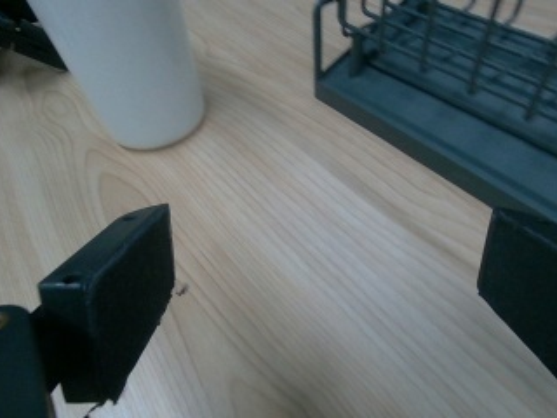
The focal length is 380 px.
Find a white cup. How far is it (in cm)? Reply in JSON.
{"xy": [120, 39], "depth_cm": 18.1}
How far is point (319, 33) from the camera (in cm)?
22.7
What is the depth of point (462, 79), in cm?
20.9
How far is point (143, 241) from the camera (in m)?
0.077
